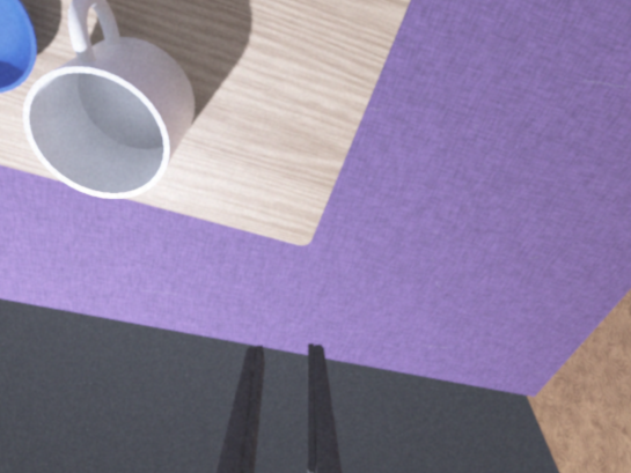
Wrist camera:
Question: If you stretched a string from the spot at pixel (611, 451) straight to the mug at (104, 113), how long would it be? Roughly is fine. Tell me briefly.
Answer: My estimate is 565 mm.

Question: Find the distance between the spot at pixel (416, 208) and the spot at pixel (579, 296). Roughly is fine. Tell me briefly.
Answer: My estimate is 215 mm.

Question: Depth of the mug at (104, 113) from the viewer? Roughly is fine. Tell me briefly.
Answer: 365 mm.

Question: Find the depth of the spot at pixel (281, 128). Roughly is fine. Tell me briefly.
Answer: 376 mm or so.

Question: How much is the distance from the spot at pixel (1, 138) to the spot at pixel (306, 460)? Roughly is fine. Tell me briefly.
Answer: My estimate is 2441 mm.

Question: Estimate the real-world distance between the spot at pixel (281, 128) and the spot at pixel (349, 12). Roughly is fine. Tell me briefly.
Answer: I'd say 102 mm.

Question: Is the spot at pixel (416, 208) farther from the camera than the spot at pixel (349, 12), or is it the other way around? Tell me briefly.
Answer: The spot at pixel (416, 208), by depth.

